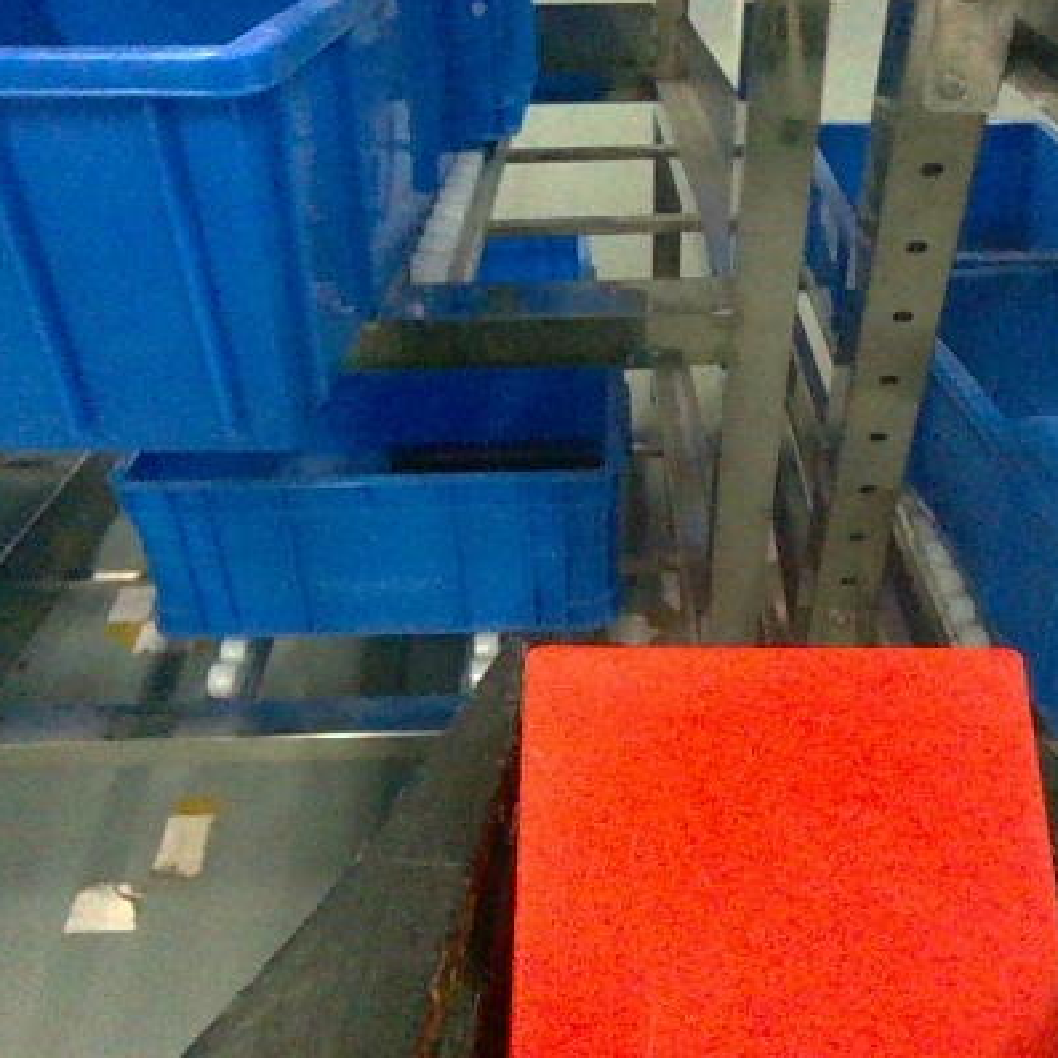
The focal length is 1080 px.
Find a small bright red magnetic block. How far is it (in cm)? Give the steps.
Position in the image: (784, 846)
Endpoints: (521, 852), (1048, 852)
Span in pixels = 1048 − 521 = 527 px
Physical span ≈ 3.5 cm
Distance = focal length × physical span ÷ span in pixels = 1080 × 3.5 ÷ 527 = 7.2 cm
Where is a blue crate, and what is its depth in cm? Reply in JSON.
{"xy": [97, 198], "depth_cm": 39.4}
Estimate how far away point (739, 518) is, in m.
0.726
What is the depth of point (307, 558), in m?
0.901
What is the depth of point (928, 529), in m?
0.954
